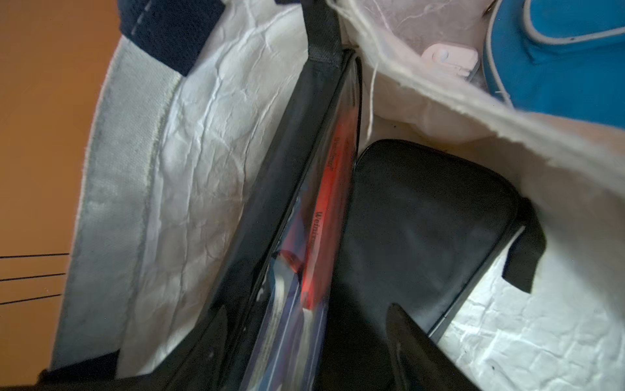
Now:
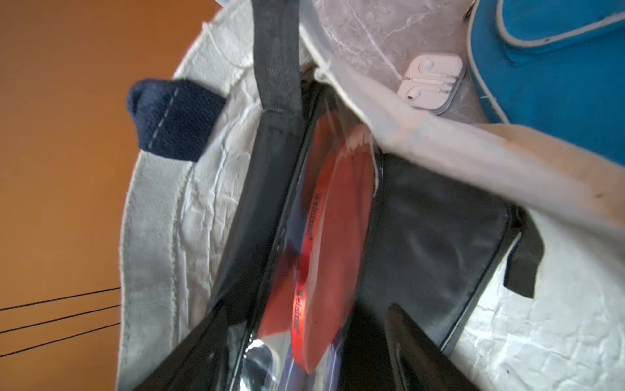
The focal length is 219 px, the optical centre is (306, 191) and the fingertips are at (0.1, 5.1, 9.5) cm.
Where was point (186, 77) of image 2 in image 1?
out of view
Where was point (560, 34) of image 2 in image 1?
[586, 35]
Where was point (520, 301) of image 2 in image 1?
[514, 297]
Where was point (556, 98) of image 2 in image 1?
[571, 101]
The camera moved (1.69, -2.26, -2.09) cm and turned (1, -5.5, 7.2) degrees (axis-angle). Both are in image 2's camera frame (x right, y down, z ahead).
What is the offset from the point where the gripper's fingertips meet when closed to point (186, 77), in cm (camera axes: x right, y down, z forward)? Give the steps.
Same point in image 1: out of view, so can't triangulate
Depth ≈ 9.5 cm
Right of the camera ≈ -5.2 cm
Down from the camera ≈ -4.6 cm
From the fingertips = (right, down, depth) − fingertips = (-5.2, -4.6, 9.5) − (0.1, 5.1, 9.5) = (-5.3, -9.7, 0.0) cm
Is that point where the fingertips would close? no
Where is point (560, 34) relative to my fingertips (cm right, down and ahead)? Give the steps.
Same point in image 1: (586, 35)
Lens distortion: small
Corrected for the turn = (586, 35) rotated by (-1, 5.5, -7.2) degrees = (618, -19)
Disparity in x = 618 − 560 = 58 px
Pixels from centre = 618 − 306 = 312 px
Depth = (focal length × move right − pixels from centre × move ahead) ÷ disparity = (219 × 1.69 − 312 × (-2.09)) ÷ 58 = (370.11 − (-652.08)) ÷ 58 = 1022.19 ÷ 58 = 17.6 cm
Right of the camera ≈ 20.5 cm
Down from the camera ≈ -11.8 cm
From the fingertips = (right, down, depth) − fingertips = (20.5, -11.8, 17.6) − (0.1, 5.1, 9.5) = (20.4, -16.9, 8.1) cm
Is that point where the fingertips would close? no
